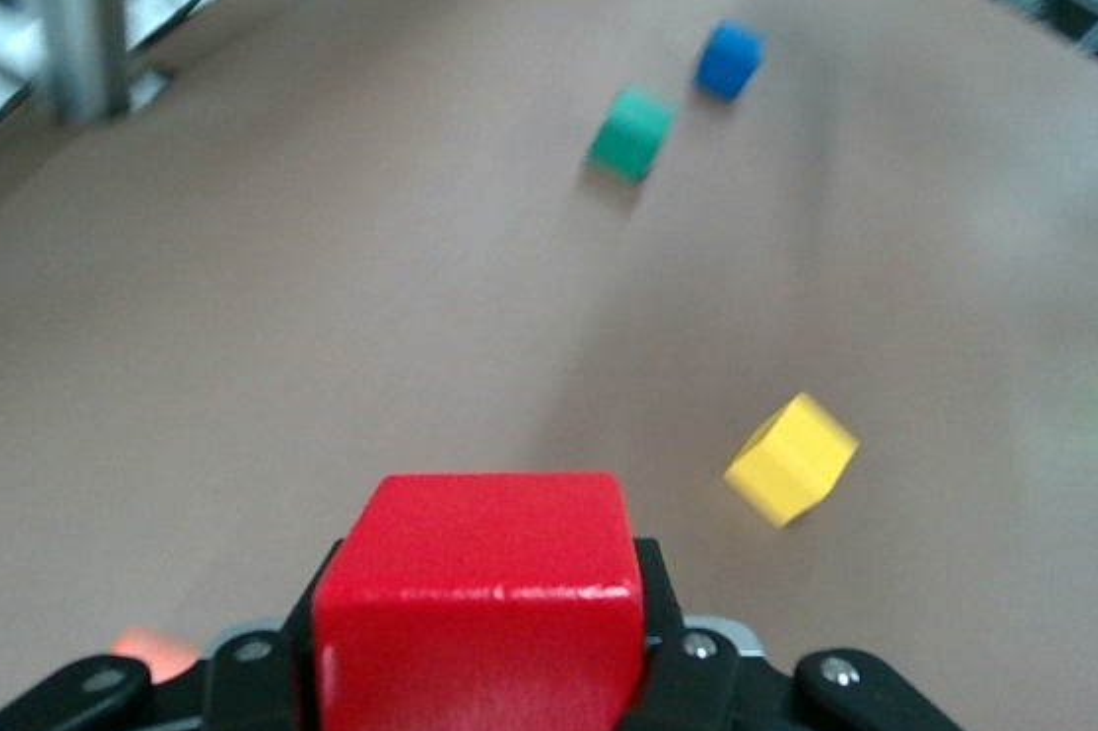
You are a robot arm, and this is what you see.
When pixel columns are numbered from the left, which object has the smaller column index, the yellow cube at (787, 467) or the red block at (478, 605)?
[A] the red block
[B] the yellow cube
-> [A]
If the yellow cube at (787, 467) and the red block at (478, 605) were lined up directly in front of the lens without changing how far each is from it, which would be at least partly hidden, the yellow cube at (787, 467) or the red block at (478, 605)?
[A] the red block
[B] the yellow cube
-> [B]
After rotating the image 360 degrees, is the blue cube at (736, 50) on the left or right of the red block at (478, 605)?
[A] right
[B] left
-> [A]
In 'the red block at (478, 605) is ___ the camera than the yellow cube at (787, 467)', which phrase, closer to or farther from, would make the sentence wrong?
[A] farther from
[B] closer to
-> [A]
A person stands in front of the camera, facing it. Which of their hands, left or right, is nearer to the blue cube at (736, 50)?
[A] left
[B] right
-> [A]
